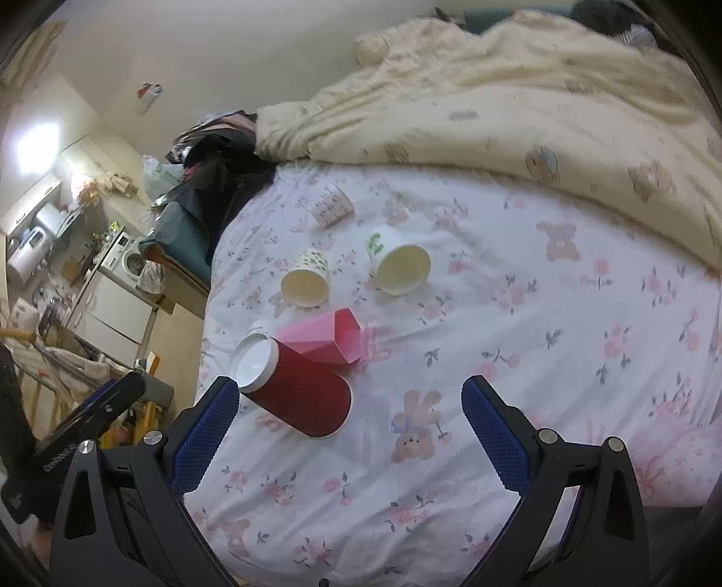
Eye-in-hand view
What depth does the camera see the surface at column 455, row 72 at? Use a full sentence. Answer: The estimated depth of the surface at column 455, row 72 from the camera is 0.510 meters.
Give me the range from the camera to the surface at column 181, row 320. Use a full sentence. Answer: The range from the camera to the surface at column 181, row 320 is 1.821 meters.
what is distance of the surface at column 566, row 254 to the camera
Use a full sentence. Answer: The scene depth at the surface at column 566, row 254 is 0.234 meters.
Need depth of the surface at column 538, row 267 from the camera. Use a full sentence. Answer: From the lens, the surface at column 538, row 267 is about 0.251 meters away.
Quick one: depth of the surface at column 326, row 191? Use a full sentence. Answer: The depth of the surface at column 326, row 191 is 0.486 meters.
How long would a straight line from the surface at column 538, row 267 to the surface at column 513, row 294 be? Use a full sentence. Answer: The straight-line distance between the surface at column 538, row 267 and the surface at column 513, row 294 is 0.044 meters.
